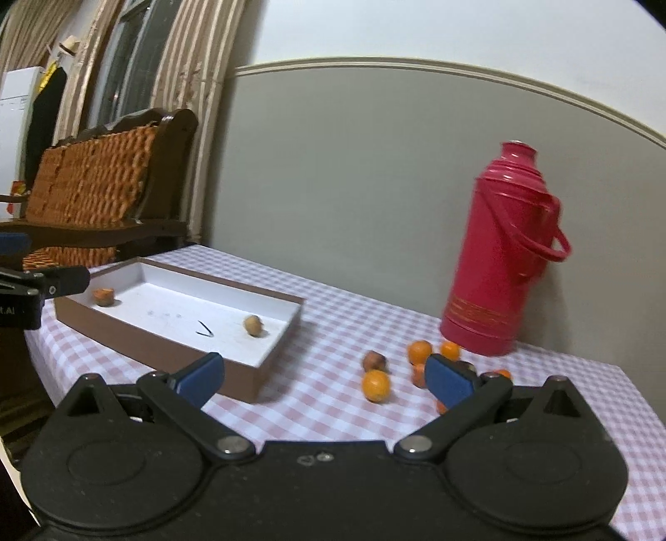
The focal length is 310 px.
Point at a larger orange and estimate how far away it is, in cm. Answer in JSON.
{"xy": [375, 385], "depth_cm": 31.5}
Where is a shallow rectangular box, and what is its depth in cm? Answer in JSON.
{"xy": [123, 327], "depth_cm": 28.6}
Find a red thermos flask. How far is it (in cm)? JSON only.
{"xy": [514, 214], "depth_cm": 40.9}
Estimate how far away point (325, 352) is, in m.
0.415
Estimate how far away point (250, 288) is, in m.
0.476
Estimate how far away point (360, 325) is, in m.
0.521
